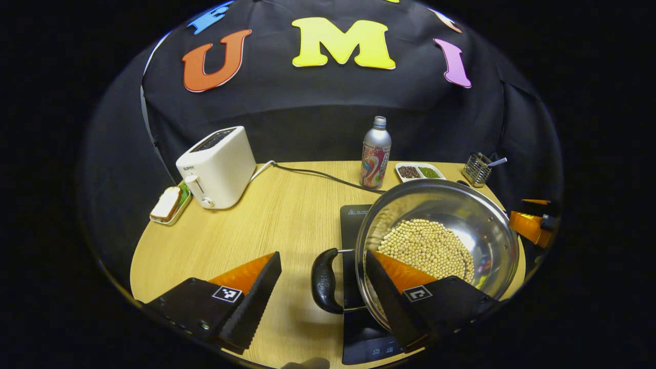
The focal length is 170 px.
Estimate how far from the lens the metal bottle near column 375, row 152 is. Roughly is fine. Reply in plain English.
Approximately 0.32 m.
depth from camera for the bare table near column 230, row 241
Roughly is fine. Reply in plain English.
Around 0.27 m.
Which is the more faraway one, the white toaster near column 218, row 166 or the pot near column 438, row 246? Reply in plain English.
That would be the white toaster.
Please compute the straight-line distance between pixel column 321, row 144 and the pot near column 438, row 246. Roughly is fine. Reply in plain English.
Somewhere around 0.47 m.
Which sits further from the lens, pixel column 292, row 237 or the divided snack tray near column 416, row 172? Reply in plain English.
I think the divided snack tray near column 416, row 172.
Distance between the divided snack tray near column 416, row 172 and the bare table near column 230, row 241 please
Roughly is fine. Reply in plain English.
roughly 0.49 m
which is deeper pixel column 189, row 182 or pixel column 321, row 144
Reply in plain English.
pixel column 321, row 144
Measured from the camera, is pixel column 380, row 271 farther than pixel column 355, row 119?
No.
